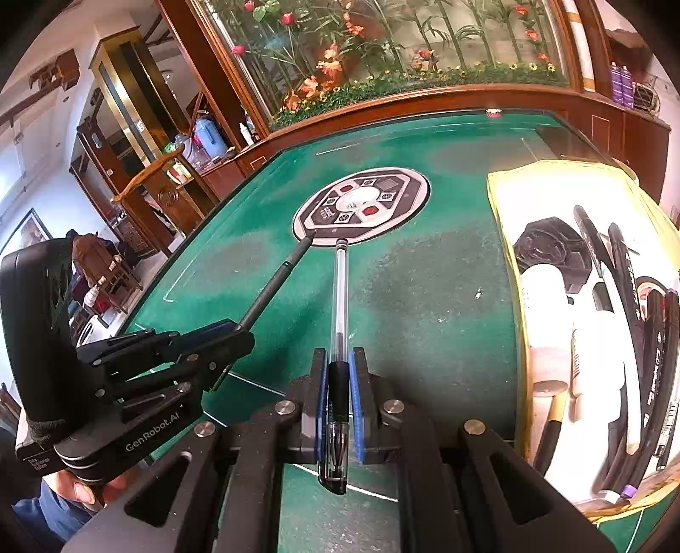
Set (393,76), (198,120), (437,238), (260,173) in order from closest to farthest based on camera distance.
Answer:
(437,238)
(260,173)
(393,76)
(198,120)

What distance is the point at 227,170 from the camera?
1489mm

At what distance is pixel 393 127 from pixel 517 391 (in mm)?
622

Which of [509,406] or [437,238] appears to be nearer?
[509,406]

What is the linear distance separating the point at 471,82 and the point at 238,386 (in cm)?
140.7

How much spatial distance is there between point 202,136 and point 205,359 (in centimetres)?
190.9

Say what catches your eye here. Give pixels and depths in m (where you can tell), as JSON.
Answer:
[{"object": "gold-edged white tray", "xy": [506, 238], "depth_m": 0.155}, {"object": "clear-barrelled ballpoint pen", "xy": [340, 298]}]

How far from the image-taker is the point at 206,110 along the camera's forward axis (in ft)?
4.753

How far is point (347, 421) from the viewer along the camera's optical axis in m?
0.103

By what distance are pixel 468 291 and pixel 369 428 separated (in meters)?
0.153

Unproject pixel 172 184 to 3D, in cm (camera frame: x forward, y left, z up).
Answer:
(100.5, 80.5, 49.2)

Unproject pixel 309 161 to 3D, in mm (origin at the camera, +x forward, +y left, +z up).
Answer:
(564, 70, 294)

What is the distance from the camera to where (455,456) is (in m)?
0.061

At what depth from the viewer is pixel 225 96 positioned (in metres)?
1.266

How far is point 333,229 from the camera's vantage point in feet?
1.030

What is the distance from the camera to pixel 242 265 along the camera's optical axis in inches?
13.42

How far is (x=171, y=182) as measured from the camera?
3.285 ft

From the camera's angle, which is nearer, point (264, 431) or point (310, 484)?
point (264, 431)
